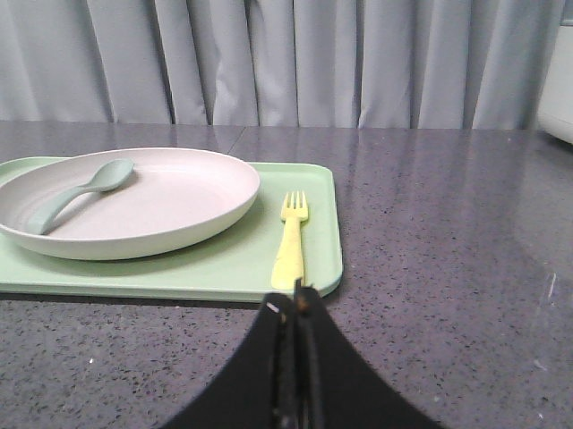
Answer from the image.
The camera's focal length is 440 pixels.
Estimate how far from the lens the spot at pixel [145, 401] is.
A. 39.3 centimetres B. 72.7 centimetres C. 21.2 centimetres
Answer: C. 21.2 centimetres
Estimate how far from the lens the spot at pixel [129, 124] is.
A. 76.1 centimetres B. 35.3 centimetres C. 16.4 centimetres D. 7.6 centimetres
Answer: A. 76.1 centimetres
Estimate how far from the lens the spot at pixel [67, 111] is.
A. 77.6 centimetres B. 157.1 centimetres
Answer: A. 77.6 centimetres
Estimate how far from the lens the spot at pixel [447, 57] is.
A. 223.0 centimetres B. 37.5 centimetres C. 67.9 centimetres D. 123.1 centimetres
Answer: C. 67.9 centimetres
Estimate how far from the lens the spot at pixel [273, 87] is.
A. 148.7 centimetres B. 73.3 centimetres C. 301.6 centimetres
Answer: B. 73.3 centimetres
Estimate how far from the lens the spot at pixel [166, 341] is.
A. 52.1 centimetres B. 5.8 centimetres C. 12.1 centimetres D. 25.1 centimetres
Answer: D. 25.1 centimetres
